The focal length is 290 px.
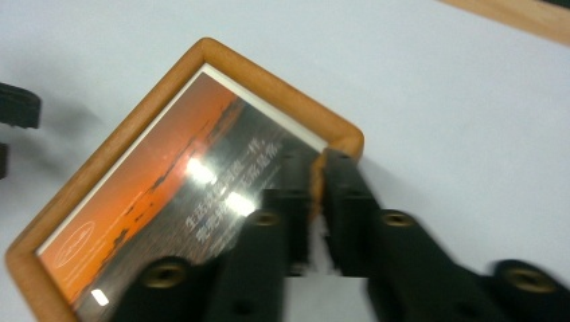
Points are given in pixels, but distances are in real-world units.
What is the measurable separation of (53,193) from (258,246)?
20.6 centimetres

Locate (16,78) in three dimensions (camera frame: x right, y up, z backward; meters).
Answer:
(-0.238, 0.073, -0.259)

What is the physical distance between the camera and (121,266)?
14.0 centimetres

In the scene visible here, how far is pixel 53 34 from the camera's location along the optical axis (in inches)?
11.32

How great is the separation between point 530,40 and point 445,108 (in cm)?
11.5

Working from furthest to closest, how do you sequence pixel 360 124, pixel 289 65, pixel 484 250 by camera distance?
pixel 289 65 → pixel 360 124 → pixel 484 250

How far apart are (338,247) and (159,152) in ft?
0.40

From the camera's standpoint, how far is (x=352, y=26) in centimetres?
27.1

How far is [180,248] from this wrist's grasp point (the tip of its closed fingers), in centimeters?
6.9

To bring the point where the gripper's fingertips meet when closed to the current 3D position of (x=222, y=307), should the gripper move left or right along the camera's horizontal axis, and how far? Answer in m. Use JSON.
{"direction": "left", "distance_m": 0.019}

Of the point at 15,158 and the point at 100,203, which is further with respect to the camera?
the point at 15,158

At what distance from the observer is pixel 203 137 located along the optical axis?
15.7 cm

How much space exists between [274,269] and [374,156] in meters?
0.16

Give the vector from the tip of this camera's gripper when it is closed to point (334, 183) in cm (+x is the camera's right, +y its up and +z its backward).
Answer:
(0.5, 0.0, 3.0)

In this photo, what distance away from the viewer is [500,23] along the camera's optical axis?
0.862ft

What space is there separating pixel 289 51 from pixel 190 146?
0.14 metres

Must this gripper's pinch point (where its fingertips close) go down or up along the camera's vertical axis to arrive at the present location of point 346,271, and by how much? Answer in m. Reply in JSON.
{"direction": "down", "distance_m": 0.023}

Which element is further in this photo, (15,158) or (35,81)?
(35,81)

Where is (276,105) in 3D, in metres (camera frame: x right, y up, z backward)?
(-0.004, 0.028, -0.148)

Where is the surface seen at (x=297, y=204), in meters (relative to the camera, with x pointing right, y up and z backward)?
(0.004, -0.012, -0.078)

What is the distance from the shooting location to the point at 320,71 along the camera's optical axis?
0.24 metres

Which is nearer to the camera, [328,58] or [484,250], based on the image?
[484,250]

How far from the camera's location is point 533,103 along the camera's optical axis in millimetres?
216

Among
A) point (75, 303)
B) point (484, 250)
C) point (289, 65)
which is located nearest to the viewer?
point (75, 303)

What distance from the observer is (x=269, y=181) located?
0.13 m

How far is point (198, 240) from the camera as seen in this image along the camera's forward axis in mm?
133
